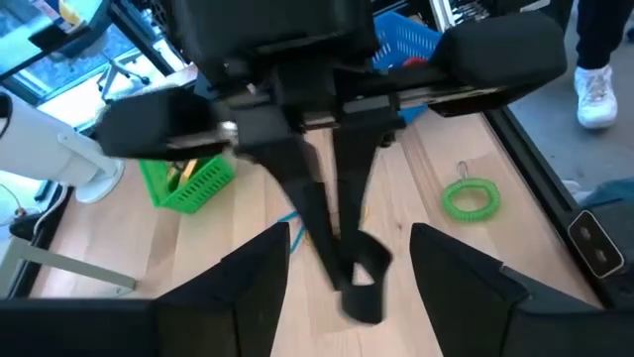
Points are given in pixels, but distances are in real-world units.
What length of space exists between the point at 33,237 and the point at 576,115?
160.1cm

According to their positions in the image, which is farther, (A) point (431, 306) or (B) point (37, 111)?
(B) point (37, 111)

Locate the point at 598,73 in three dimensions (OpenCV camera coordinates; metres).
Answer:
(0.916, -0.353, 1.042)

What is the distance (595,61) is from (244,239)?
124.6cm

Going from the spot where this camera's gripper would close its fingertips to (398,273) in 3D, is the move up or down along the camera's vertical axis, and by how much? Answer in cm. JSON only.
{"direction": "down", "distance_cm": 7.0}

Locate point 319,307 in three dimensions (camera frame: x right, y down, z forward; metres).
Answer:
(0.000, 0.127, 0.323)

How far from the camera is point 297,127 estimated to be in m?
0.141

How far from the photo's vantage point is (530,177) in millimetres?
310

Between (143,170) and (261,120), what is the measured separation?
0.411 m

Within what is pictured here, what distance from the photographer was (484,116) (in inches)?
14.58

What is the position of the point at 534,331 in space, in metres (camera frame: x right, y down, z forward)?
(0.036, 0.025, 0.053)

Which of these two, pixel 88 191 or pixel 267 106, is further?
pixel 88 191

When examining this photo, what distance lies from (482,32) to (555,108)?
1.397m

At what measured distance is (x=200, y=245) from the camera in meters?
0.427

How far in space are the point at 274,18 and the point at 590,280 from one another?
0.308 metres

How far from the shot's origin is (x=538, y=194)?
30.3 centimetres

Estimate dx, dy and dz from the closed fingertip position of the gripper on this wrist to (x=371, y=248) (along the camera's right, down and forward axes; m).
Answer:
(0.015, 0.013, 0.043)

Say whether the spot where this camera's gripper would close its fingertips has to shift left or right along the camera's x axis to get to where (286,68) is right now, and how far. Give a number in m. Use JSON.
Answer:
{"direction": "left", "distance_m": 0.023}

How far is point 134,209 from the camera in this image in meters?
0.523

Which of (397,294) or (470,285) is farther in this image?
(397,294)

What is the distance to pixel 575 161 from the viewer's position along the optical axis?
1079mm

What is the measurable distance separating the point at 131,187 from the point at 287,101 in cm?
53.7

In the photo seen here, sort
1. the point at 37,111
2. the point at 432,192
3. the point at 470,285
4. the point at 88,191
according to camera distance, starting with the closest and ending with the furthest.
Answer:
the point at 470,285
the point at 432,192
the point at 37,111
the point at 88,191

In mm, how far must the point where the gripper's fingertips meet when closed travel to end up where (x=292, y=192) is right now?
42

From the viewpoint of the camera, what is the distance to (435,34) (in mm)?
385

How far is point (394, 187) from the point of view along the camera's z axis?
0.363 metres

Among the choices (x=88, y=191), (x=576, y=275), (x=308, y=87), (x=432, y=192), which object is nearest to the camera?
(x=308, y=87)
